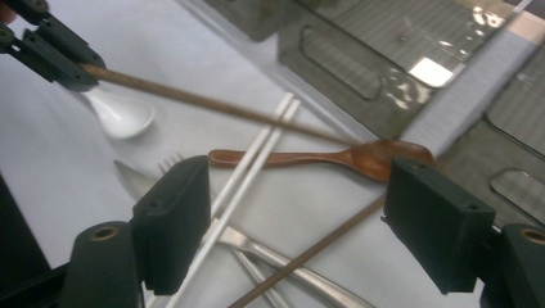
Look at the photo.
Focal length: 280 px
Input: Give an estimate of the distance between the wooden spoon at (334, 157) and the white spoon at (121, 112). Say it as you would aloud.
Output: Nineteen centimetres.
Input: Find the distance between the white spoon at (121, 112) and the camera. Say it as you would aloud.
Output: Twenty-five centimetres.
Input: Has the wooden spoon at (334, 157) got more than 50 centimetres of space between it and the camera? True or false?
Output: False.
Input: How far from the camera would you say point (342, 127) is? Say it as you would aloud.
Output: Twenty-six centimetres.
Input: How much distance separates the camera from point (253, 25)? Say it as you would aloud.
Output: Twenty-nine centimetres.
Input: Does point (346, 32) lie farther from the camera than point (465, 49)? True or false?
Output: False.
